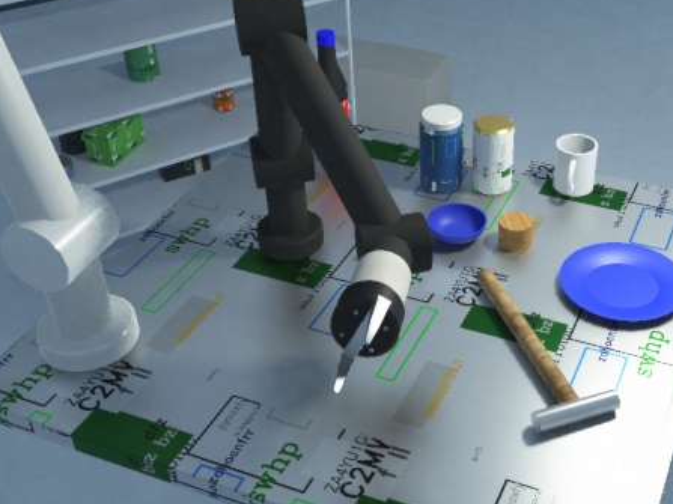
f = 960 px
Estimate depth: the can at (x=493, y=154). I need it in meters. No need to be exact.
1.5 m.

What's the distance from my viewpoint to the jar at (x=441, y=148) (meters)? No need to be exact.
1.5 m.

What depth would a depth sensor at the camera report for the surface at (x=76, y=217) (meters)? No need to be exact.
1.2 m.

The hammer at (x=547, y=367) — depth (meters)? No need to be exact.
1.2 m.

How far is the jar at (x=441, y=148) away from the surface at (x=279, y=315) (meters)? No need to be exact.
0.4 m.

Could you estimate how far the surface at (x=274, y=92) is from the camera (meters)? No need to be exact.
1.3 m.

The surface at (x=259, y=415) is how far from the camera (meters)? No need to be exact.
1.2 m.

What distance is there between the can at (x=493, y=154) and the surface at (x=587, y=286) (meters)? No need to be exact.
0.3 m.

